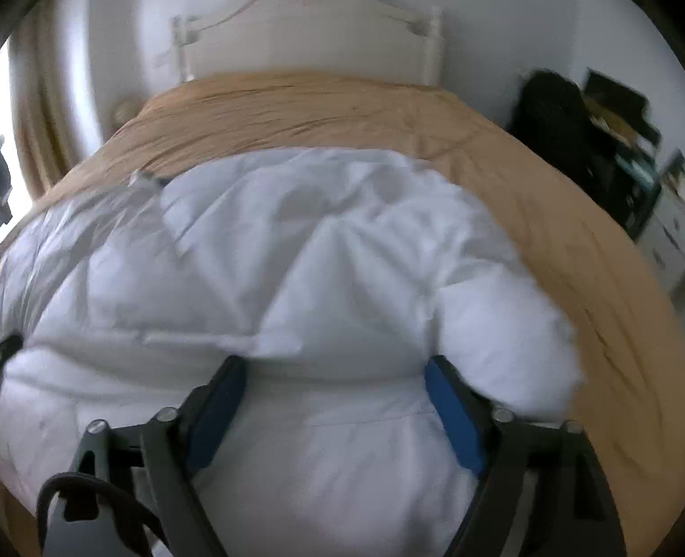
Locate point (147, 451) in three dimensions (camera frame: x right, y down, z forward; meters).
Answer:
(-0.049, 0.043, 0.045)

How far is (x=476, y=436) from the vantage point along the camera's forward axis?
62mm

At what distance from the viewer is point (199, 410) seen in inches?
2.68

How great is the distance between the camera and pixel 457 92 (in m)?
1.376

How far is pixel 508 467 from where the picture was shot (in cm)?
4.4

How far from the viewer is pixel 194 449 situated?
5.7 cm

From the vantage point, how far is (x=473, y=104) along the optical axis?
4.678ft

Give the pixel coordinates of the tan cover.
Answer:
(583,260)

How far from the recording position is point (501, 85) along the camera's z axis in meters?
1.298

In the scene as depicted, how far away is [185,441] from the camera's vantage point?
0.185ft

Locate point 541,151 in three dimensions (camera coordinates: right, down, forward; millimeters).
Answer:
(1062, -685, 1060)
